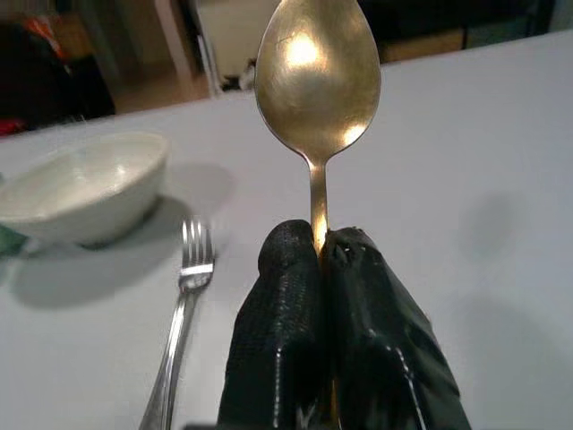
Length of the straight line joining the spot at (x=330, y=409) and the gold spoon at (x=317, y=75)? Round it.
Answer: 4 in
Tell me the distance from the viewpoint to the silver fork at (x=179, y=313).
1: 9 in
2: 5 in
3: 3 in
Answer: 1
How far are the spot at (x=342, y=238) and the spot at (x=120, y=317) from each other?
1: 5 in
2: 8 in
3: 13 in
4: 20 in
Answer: 2
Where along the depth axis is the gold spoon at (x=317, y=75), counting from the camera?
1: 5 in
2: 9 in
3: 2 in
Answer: 1
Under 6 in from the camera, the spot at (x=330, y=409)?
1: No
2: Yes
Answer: 2
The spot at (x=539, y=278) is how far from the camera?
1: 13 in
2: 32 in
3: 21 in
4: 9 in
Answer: 4
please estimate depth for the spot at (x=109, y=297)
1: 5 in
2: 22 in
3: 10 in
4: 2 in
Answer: 3
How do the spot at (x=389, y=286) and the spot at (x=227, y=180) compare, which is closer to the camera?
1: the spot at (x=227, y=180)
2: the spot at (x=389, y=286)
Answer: 2
